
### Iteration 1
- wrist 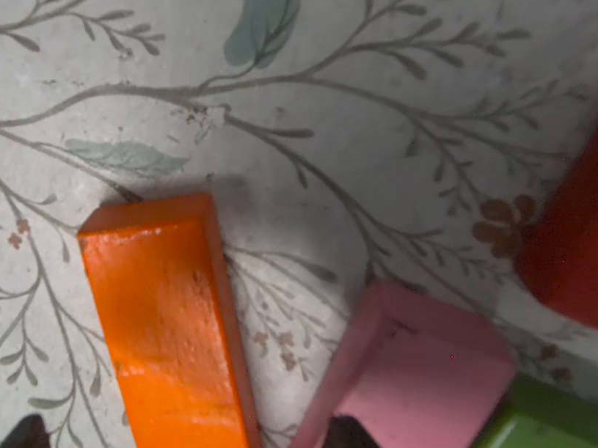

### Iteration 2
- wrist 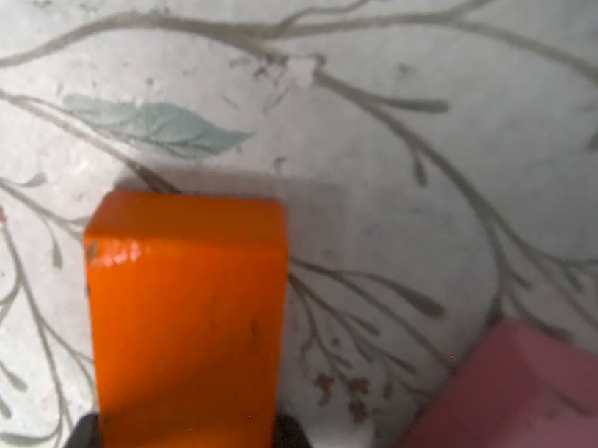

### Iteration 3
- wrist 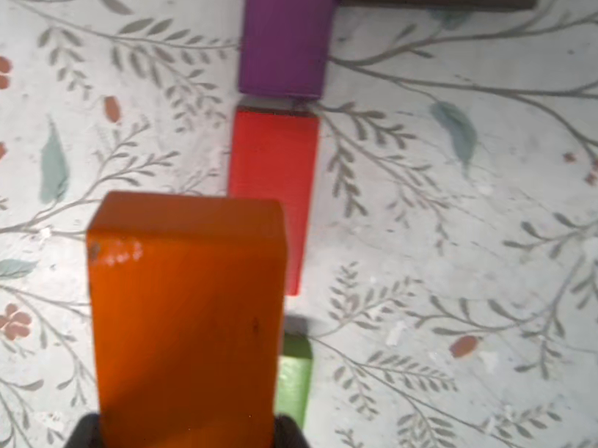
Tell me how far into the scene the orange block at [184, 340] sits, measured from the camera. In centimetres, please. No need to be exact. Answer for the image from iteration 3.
7 centimetres
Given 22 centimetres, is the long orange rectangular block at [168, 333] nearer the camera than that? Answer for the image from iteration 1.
yes
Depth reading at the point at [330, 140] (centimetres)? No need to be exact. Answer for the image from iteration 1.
11 centimetres
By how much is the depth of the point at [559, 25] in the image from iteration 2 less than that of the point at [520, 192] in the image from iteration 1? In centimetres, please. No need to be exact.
4 centimetres
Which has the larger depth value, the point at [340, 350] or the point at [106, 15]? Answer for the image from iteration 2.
the point at [340, 350]
